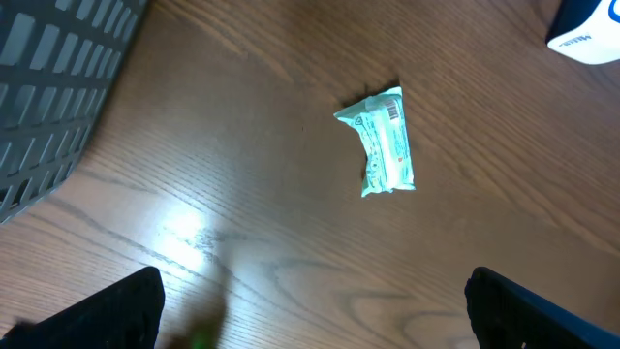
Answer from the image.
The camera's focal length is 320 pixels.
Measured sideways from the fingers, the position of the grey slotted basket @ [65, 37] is 15.1 centimetres left.
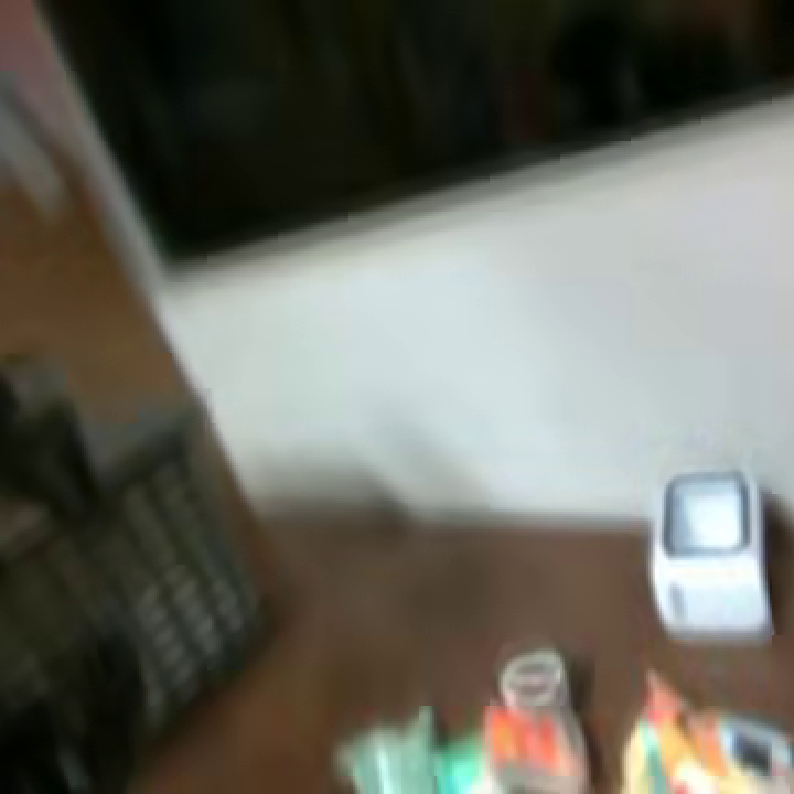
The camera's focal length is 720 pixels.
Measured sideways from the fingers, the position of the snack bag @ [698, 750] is 13.4 centimetres right.
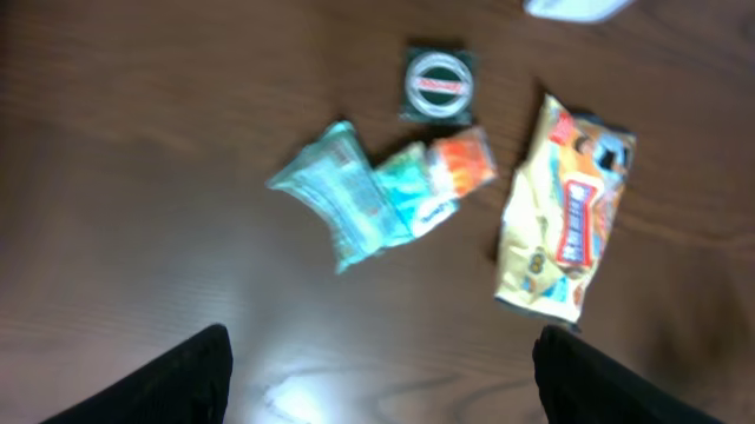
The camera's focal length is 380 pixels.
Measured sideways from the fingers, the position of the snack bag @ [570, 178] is 18.2 centimetres right.
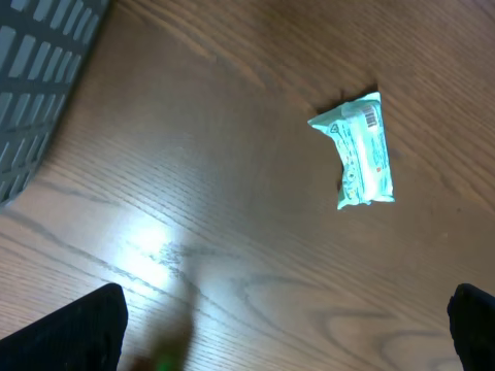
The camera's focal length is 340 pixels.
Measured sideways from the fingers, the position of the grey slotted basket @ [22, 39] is 15.1 centimetres left.
